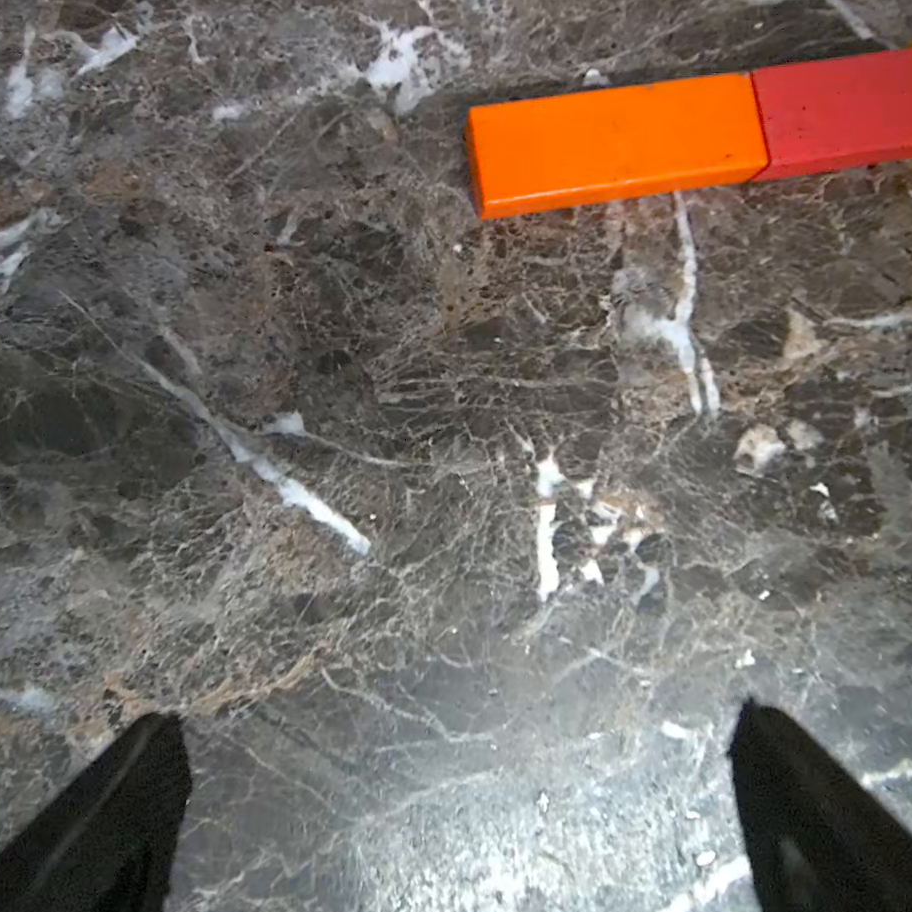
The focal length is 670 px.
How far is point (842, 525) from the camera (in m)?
0.208
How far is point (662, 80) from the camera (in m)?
0.222
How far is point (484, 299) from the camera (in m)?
0.209
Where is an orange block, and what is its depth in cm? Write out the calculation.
Pixel: (616, 143)
Edge pixels: (472, 164), (760, 124)
Size in the image = √((760 - 472)² + (164 - 124)²) = 291 px
Physical size ≈ 9.0 cm
Depth = focal length · physical size / size in the image = 670 · 9.0 / 291 = 20.7 cm
